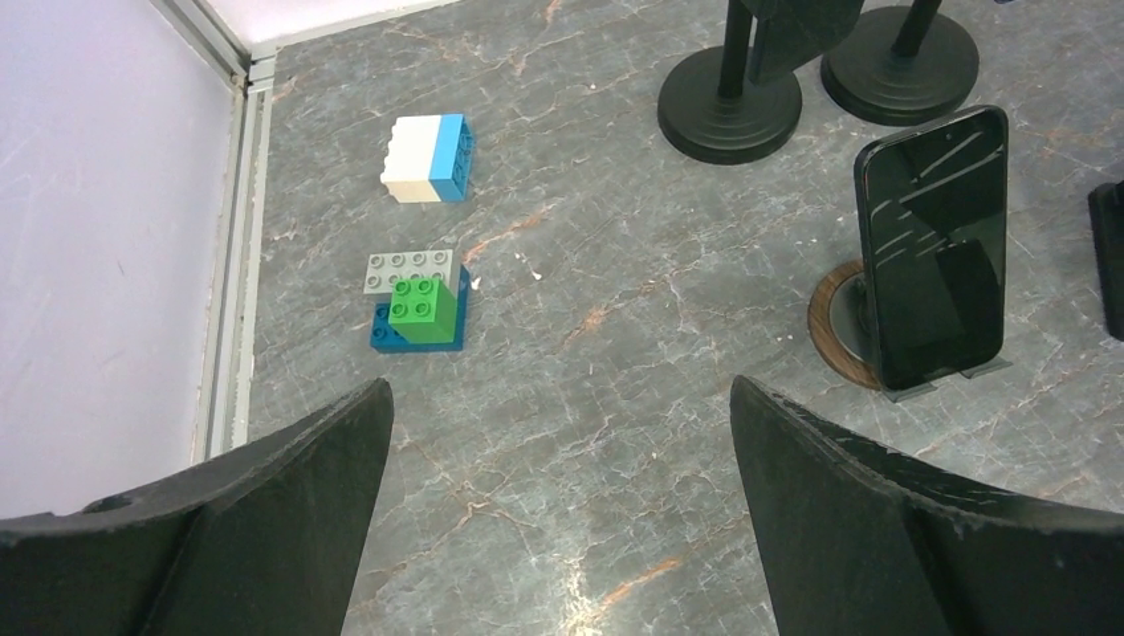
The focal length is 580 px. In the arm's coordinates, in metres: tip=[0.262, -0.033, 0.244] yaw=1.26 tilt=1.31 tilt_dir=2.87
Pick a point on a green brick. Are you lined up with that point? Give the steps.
Green brick: at (423, 304)
Spot straight below the gripper: (626, 500)
Offset right in the picture ≈ -0.121 m
Offset up in the picture ≈ 0.119 m
Picture right, in the arm's axes = (cos(yaw), sin(yaw)) = (cos(1.26), sin(1.26)) = (0.306, 0.952)
Picture up, in the arm's axes = (-sin(yaw), cos(yaw)) = (-0.952, 0.306)
Move = offset right × picture right + offset up × picture up = -0.121 × (0.306, 0.952) + 0.119 × (-0.952, 0.306) = (-0.150, -0.079) m
New position = tip + move = (0.262, -0.033) + (-0.150, -0.079) = (0.112, -0.112) m
Length of the move = √((-0.150)² + (-0.079)²) = 0.170 m
Lined up (within 0.02 m)? 0.170 ≥ 0.02, so no
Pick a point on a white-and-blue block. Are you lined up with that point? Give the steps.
White-and-blue block: at (427, 168)
Spot straight below the gripper: (626, 500)
Offset right in the picture ≈ -0.141 m
Offset up in the picture ≈ 0.249 m
Picture right, in the arm's axes = (cos(yaw), sin(yaw)) = (cos(1.26), sin(1.26)) = (0.306, 0.952)
Picture up, in the arm's axes = (-sin(yaw), cos(yaw)) = (-0.952, 0.306)
Move = offset right × picture right + offset up × picture up = -0.141 × (0.306, 0.952) + 0.249 × (-0.952, 0.306) = (-0.280, -0.058) m
New position = tip + move = (0.262, -0.033) + (-0.280, -0.058) = (-0.018, -0.091) m
Length of the move = √((-0.280)² + (-0.058)²) = 0.286 m
Lined up (within 0.02 m)? 0.286 ≥ 0.02, so no
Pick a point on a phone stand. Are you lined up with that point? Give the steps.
Phone stand: at (899, 72)
Spot straight below the gripper: (626, 500)
Offset right in the picture ≈ 0.226 m
Offset up in the picture ≈ 0.305 m
Picture right, in the arm's axes = (cos(yaw), sin(yaw)) = (cos(1.26), sin(1.26)) = (0.306, 0.952)
Picture up, in the arm's axes = (-sin(yaw), cos(yaw)) = (-0.952, 0.306)
Move = offset right × picture right + offset up × picture up = 0.226 × (0.306, 0.952) + 0.305 × (-0.952, 0.306) = (-0.221, 0.308) m
New position = tip + move = (0.262, -0.033) + (-0.221, 0.308) = (0.041, 0.275) m
Length of the move = √((-0.221)² + 0.308²) = 0.379 m
Lined up (within 0.02 m)? 0.379 ≥ 0.02, so no
